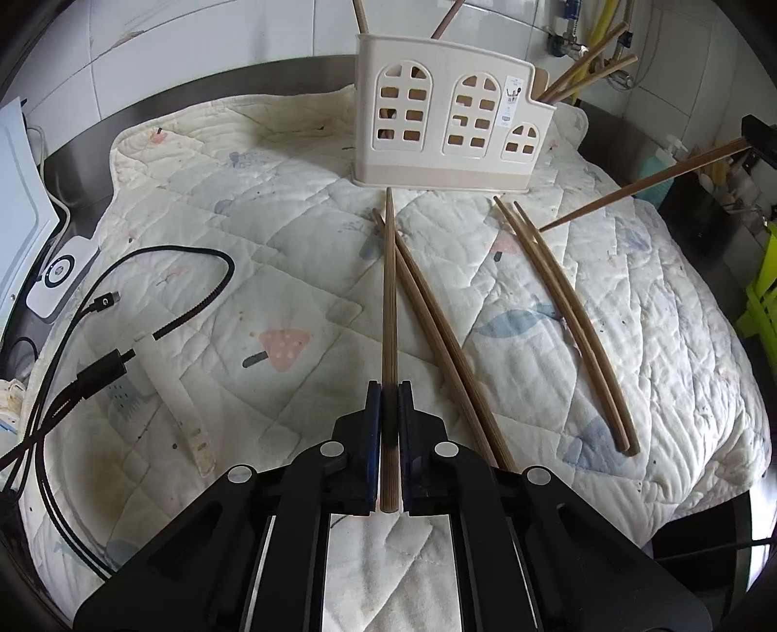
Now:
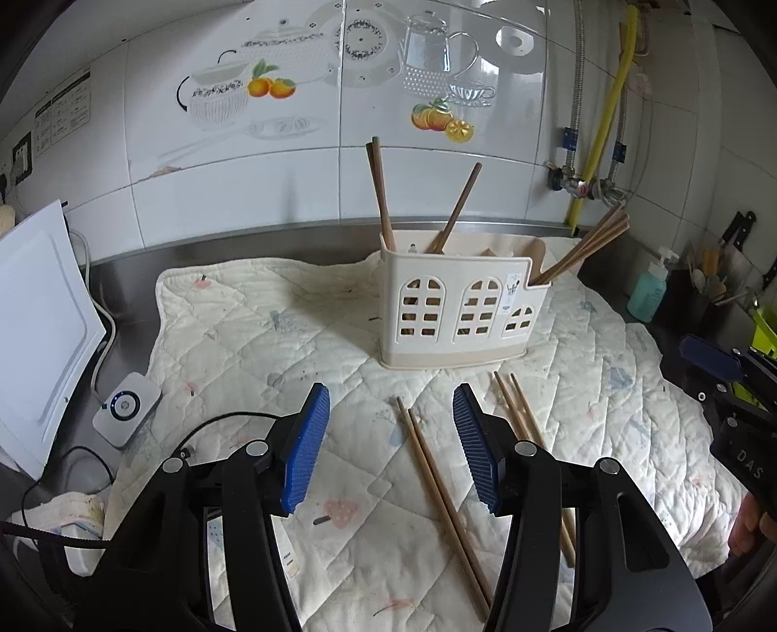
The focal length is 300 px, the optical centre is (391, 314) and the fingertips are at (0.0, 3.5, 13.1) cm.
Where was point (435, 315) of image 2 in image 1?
[420, 113]
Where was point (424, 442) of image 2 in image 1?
[407, 253]
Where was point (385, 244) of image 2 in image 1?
[359, 29]
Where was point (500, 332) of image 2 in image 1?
[500, 151]
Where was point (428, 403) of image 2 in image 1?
[412, 216]
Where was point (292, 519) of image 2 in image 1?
[215, 361]
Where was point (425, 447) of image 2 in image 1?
[409, 258]
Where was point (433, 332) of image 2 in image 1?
[418, 136]
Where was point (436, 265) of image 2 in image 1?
[421, 50]
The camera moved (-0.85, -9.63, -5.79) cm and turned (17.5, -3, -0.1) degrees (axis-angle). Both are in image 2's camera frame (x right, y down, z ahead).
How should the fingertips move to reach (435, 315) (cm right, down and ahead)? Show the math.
In image 1: (420, 113)
Lens distortion: too large to triangulate
Estimated depth ≈ 30.1 cm
Right of the camera = (x − centre x) × depth ÷ focal length = (435 − 391) × 30.1 ÷ 300 = 4.4 cm
Down from the camera = (y − centre y) × depth ÷ focal length = (315 − 314) × 30.1 ÷ 300 = 0.1 cm
Offset = (right, down, depth) − fingertips = (4.4, 0.1, 30.1) − (0.0, 3.5, 13.1) = (4.4, -3.4, 17.0) cm
Between the fingers? no
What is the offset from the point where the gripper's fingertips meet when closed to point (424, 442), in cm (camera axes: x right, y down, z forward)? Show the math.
In image 1: (407, 253)
Lens distortion: too large to triangulate
Estimated depth ≈ 25.8 cm
Right of the camera ≈ 3.0 cm
Down from the camera ≈ 11.8 cm
Offset = (right, down, depth) − fingertips = (3.0, 11.8, 25.8) − (0.0, 3.5, 13.1) = (3.0, 8.3, 12.7) cm
Between the fingers? no
